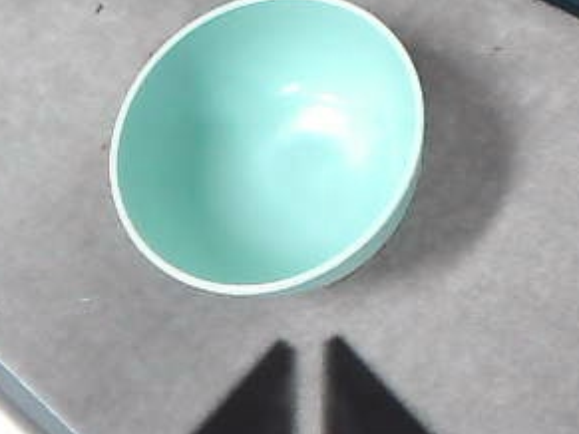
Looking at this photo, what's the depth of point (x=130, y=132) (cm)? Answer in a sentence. Point (x=130, y=132) lies at roughly 35.6cm from the camera.
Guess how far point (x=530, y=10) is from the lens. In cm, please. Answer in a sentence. From the viewpoint of this photo, point (x=530, y=10) is 36.9cm away.
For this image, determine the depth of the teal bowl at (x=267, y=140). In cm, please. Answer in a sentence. The camera sees the teal bowl at (x=267, y=140) at a depth of 38.3cm.
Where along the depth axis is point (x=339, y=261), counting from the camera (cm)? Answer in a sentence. Point (x=339, y=261) appears at a camera distance of 30.4cm.
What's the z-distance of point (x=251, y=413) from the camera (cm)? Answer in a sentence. The distance between the lens and point (x=251, y=413) is 10.0cm.
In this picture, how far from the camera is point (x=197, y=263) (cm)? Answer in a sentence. Point (x=197, y=263) appears at a camera distance of 33.2cm.
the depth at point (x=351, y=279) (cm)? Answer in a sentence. Seen from the camera, point (x=351, y=279) lies at a depth of 35.6cm.
